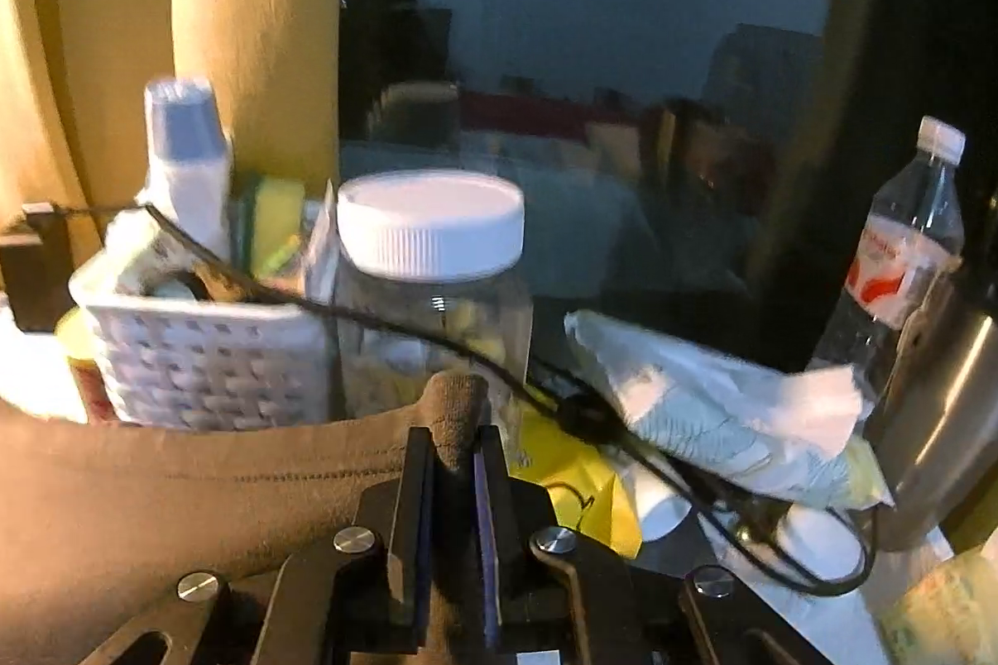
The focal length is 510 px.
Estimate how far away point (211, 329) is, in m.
0.153
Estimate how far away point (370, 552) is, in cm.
7.2
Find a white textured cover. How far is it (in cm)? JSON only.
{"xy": [445, 222], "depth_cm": 15.3}
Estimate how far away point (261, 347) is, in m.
0.157
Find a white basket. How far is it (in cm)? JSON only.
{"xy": [192, 365], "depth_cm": 15.9}
